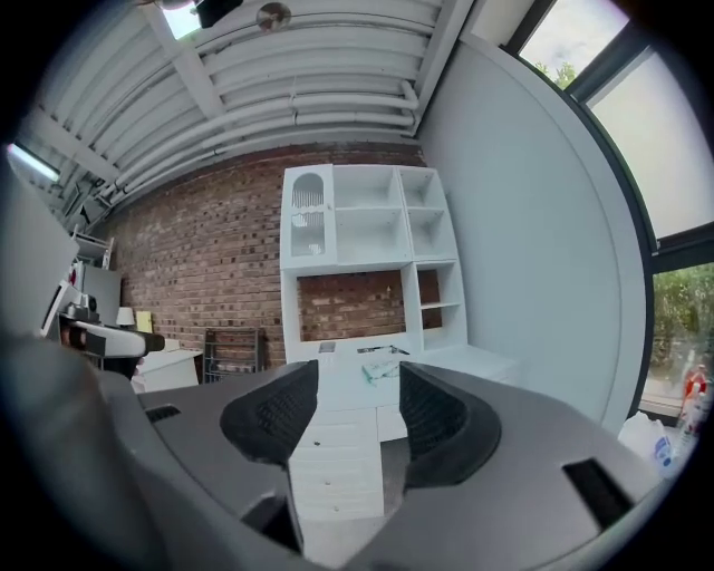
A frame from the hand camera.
Q1. Give me the range from the camera to the point at [297, 155].
A1. 1.28 m

Q2. which is deeper the point at [413, 156] or the point at [472, 239]
A2. the point at [413, 156]

Q3. If you measured from the camera, how much farther would the point at [305, 269] be than the point at [368, 373]?
A3. 0.27 m

Q4. How far is the point at [301, 342] from me, looking through this camera?
A4. 1.02 m

Q5. I'm wondering how far the point at [472, 239] is from the point at [305, 269].
A5. 0.97 m

